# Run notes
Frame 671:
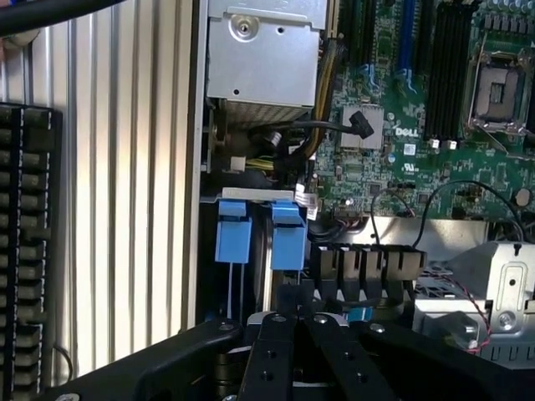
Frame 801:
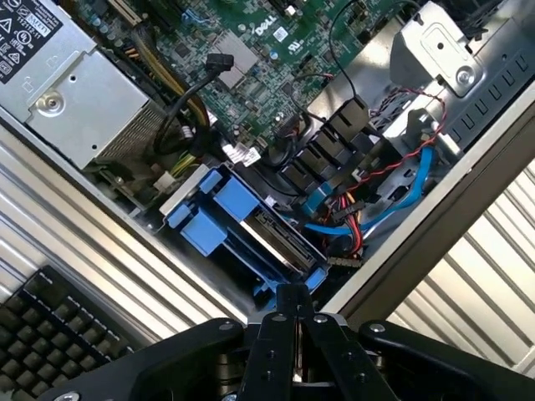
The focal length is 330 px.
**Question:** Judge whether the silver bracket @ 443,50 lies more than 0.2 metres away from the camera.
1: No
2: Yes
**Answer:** 2: Yes

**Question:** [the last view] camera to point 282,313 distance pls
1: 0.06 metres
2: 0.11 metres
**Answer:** 2: 0.11 metres

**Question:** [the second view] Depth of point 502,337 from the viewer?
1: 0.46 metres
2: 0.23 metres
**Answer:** 1: 0.46 metres

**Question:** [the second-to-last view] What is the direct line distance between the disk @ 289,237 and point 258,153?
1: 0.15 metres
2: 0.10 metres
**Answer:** 1: 0.15 metres

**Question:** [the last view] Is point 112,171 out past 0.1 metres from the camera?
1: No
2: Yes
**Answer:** 2: Yes

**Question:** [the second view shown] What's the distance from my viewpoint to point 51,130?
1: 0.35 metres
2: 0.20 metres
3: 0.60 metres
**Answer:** 2: 0.20 metres

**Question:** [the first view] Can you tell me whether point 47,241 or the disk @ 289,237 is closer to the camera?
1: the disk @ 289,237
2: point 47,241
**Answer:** 1: the disk @ 289,237

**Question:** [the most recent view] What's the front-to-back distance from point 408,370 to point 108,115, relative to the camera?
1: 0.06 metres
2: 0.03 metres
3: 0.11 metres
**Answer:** 3: 0.11 metres

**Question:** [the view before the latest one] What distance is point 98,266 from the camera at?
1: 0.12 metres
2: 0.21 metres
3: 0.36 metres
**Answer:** 3: 0.36 metres

